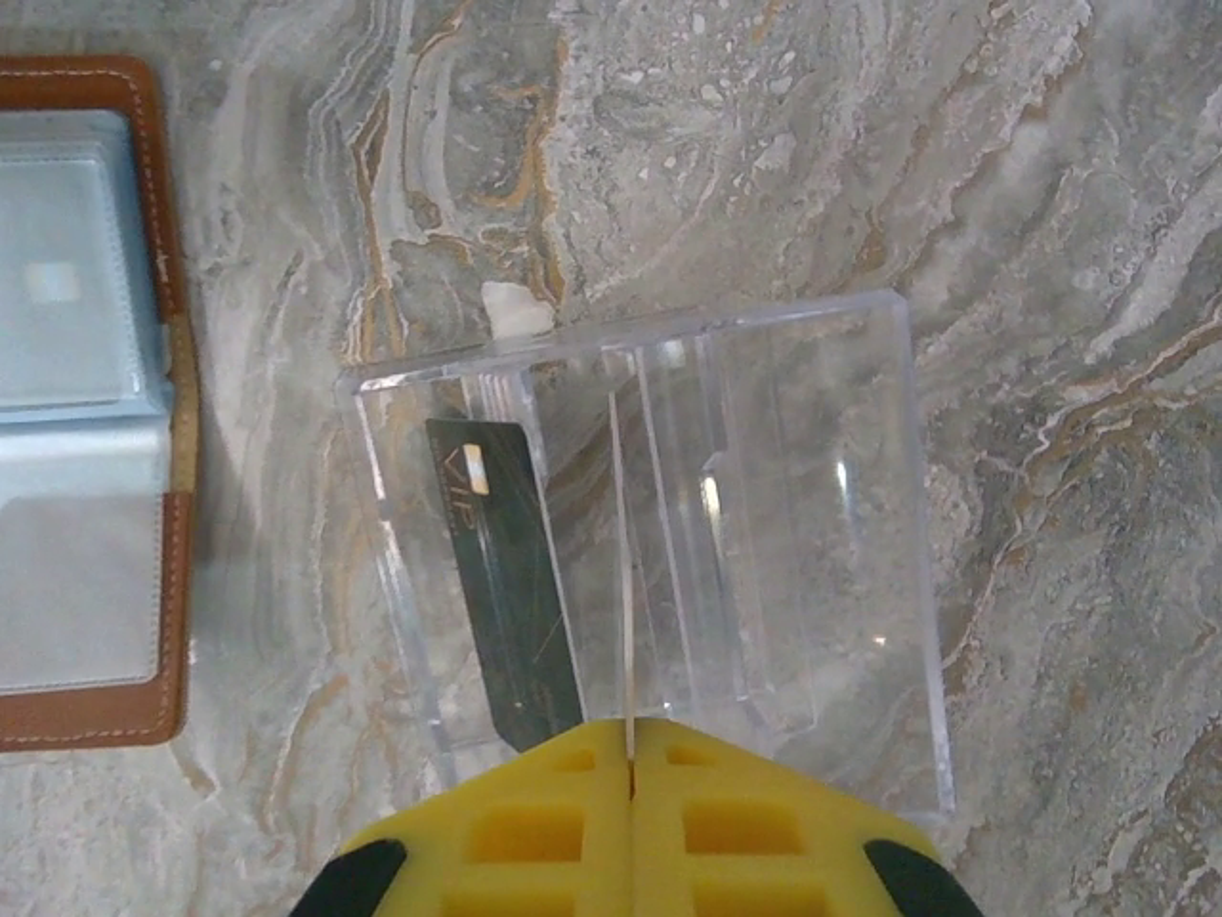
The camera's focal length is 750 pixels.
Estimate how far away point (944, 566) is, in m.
0.202
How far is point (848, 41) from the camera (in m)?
0.176
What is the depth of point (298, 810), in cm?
20.6
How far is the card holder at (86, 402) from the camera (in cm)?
16.9
